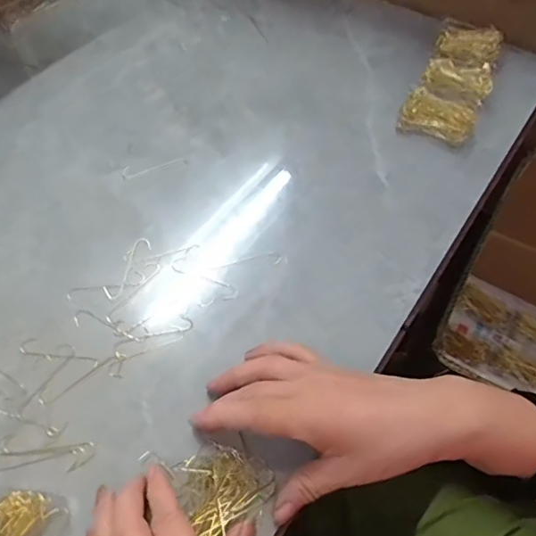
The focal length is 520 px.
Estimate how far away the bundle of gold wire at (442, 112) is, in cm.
52.7
